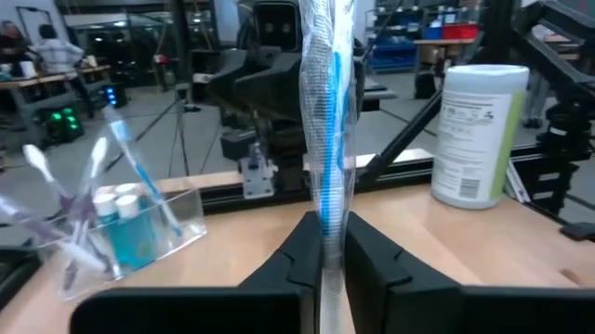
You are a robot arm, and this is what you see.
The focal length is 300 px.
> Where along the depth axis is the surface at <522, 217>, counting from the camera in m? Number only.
0.448
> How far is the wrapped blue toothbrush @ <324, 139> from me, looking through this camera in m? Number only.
0.097
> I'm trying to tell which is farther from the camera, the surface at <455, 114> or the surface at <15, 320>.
surface at <455, 114>
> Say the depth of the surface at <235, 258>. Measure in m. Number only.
0.395
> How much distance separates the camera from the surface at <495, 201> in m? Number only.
0.473
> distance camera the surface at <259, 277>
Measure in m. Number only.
0.061
